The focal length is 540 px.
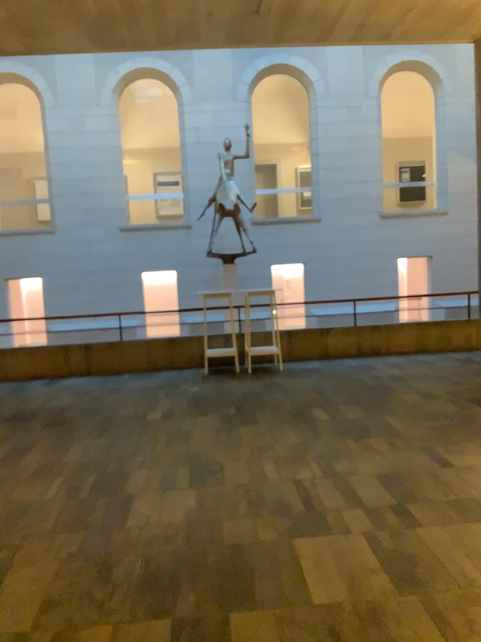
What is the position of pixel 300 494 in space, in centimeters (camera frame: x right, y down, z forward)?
(41, 120, 357)

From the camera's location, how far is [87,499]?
11.9 ft

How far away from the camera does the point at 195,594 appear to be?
2.55 m

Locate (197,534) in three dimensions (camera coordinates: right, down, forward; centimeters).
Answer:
(-24, 127, 309)

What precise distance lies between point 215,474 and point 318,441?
1.03 m

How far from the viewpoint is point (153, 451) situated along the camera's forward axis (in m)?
4.49

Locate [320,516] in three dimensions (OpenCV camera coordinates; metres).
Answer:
(0.49, 1.22, 3.25)

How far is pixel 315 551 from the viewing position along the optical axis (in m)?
2.85

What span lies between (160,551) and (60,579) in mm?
522

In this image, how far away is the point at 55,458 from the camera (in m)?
4.43

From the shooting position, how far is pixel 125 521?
329 cm

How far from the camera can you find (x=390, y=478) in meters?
3.74

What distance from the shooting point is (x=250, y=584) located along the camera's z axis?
2.61m

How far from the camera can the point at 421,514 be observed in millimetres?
3227
